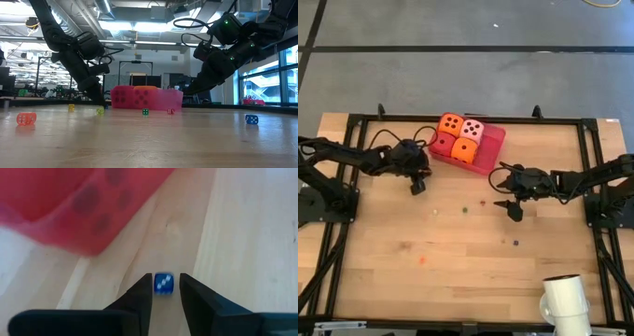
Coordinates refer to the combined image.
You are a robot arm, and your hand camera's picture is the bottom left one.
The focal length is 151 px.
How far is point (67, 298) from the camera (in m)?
0.122
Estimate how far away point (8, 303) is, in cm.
12.2
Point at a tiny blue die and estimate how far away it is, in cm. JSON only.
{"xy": [163, 284], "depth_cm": 10.6}
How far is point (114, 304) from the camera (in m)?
0.064
